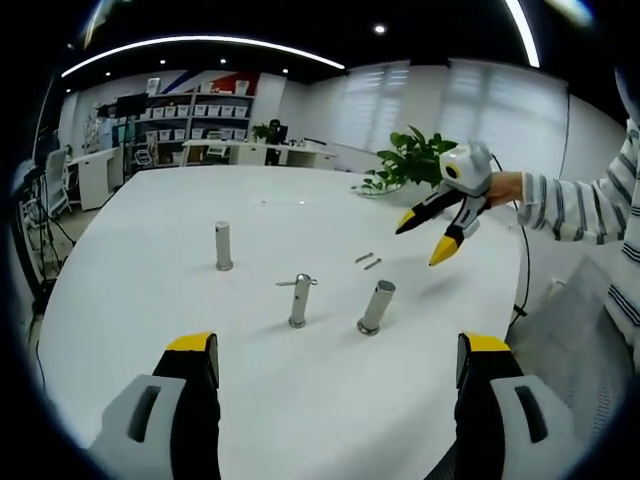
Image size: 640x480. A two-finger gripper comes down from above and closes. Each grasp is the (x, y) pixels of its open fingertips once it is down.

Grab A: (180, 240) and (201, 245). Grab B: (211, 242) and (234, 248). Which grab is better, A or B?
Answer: B

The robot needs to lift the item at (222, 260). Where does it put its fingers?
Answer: [[208, 246], [237, 245]]

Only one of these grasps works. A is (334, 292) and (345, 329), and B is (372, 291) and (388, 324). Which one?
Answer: B

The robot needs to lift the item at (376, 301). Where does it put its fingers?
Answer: [[370, 294], [384, 319]]

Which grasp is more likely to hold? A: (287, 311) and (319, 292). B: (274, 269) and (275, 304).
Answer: A

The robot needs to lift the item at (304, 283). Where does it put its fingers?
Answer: [[265, 299], [336, 303]]

